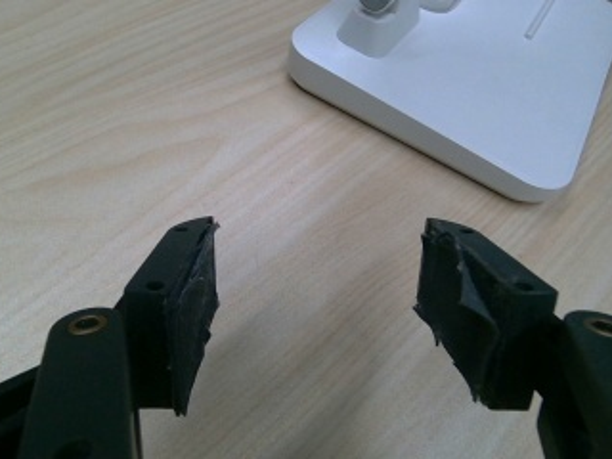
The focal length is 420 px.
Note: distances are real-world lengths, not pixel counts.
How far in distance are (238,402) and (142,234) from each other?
0.061 m

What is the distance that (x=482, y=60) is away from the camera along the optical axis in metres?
0.184

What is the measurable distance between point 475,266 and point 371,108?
10.0 cm

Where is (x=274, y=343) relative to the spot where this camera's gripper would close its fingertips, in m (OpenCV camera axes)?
(-0.013, 0.025, 0.005)

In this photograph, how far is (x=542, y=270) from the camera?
0.144m

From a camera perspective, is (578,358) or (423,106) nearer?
(578,358)

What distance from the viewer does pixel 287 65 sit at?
17.6 cm

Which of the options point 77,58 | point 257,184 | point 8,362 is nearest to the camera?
point 8,362

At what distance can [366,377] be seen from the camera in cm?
11.7

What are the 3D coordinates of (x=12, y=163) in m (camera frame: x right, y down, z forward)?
(-0.104, -0.023, 0.141)

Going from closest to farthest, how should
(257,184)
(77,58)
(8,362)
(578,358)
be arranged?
(578,358), (8,362), (257,184), (77,58)

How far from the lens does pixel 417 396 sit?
116 millimetres

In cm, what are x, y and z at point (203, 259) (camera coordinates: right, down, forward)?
(-2.1, 0.6, 8.5)

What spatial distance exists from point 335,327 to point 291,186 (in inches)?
2.12

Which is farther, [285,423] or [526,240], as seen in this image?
[526,240]

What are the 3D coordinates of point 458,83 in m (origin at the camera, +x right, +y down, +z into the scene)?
(0.062, -0.060, 0.173)

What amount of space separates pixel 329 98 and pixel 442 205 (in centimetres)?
6.3

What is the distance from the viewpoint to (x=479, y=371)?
7.7 centimetres

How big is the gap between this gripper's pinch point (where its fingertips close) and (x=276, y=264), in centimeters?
2.3

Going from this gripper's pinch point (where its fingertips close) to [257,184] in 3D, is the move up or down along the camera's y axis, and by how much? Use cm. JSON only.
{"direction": "up", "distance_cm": 2.4}

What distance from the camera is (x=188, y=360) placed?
0.076 m

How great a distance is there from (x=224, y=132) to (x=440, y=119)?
83 mm

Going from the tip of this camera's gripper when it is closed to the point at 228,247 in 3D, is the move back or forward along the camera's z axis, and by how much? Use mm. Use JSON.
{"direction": "forward", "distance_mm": 20}

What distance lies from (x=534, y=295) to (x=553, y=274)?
8.8cm

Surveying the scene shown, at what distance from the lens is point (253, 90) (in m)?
0.176

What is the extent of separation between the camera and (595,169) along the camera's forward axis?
175 mm
